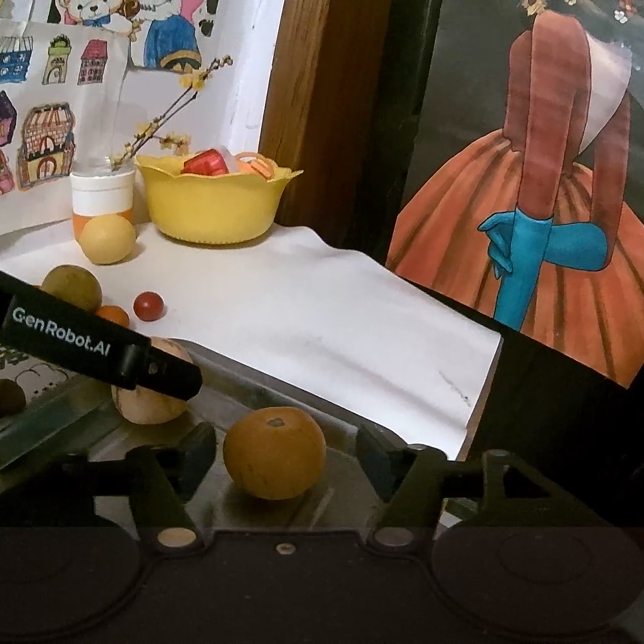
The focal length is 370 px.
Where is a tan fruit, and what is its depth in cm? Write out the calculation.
Location: (275, 450)
Edge pixels: (223, 456), (326, 451)
Size in the image = sqrt((326 - 223)^2 + (456 - 451)^2) = 103 px
Physical size ≈ 4.6 cm
Distance from the camera = focal length * physical size / size in the image = 370 * 4.6 / 103 = 16.5 cm
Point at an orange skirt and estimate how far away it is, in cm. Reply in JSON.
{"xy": [591, 302], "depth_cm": 50.4}
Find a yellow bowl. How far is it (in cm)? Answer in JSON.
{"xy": [228, 209], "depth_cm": 39.9}
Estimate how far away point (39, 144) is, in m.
0.318
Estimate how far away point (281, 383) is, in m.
0.228
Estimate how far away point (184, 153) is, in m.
0.404
